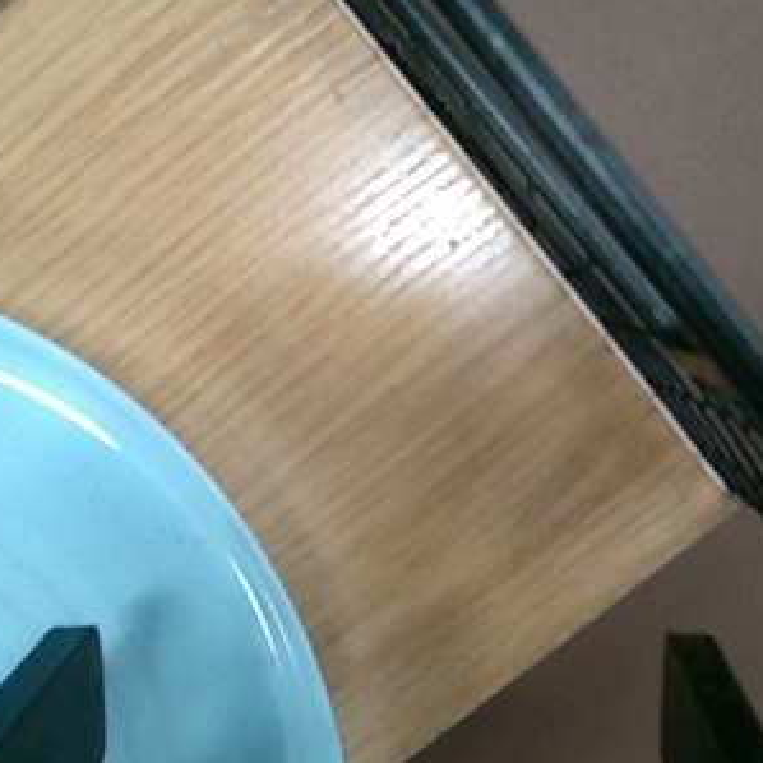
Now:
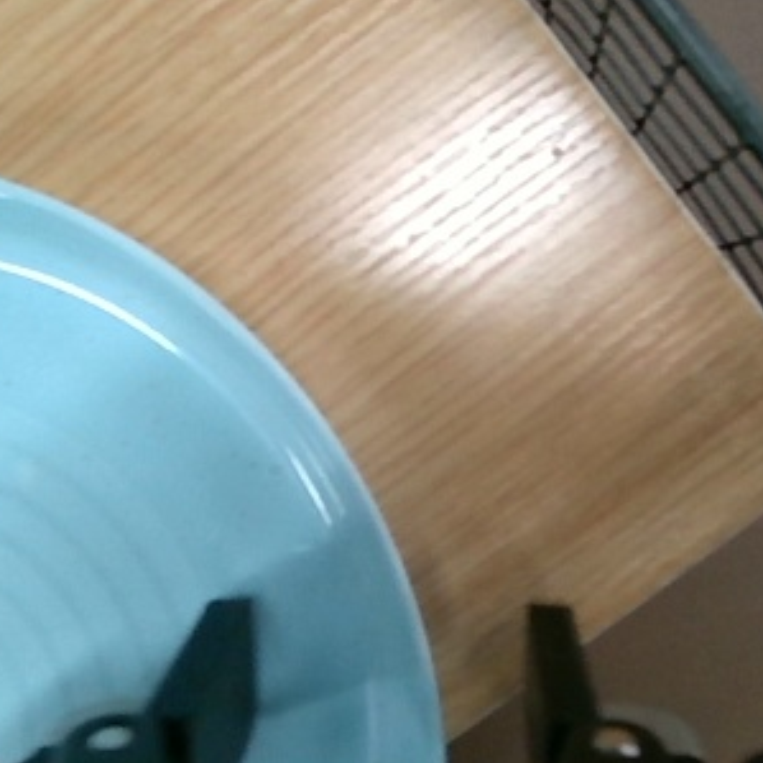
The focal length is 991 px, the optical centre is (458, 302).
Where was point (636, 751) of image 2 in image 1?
on the gripper
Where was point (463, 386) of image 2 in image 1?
[372, 460]
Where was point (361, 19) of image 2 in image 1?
[269, 122]
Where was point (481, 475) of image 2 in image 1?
[391, 542]
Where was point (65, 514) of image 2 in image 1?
[8, 586]
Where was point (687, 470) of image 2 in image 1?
[581, 534]
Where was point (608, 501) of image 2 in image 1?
[508, 564]
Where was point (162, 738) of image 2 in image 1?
on the gripper
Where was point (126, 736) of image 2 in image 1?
on the gripper
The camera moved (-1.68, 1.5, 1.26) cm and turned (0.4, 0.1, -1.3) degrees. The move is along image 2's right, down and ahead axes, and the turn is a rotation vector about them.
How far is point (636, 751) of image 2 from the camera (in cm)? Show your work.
Match in image 1: it moves with the camera, so can't triangulate
Depth by eye ≈ 11.3 cm
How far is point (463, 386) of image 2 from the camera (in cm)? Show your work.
Match in image 1: (372, 460)
Lens distortion: small
Without the rotation = (372, 460) rotated by (-0.4, -0.1, 1.3) degrees = (367, 465)
Parallax in x = 367 − 463 = -96 px
Pixels from centre = 367 − 458 = -91 px
Depth = (focal length × move right − pixels from centre × move ahead) / parallax = (991 × (-1.68) − (-91) × 1.26) / (-96) = (-1664.88 − (-114.66)) / (-96) = -1550.22 / (-96) = 16.1 cm
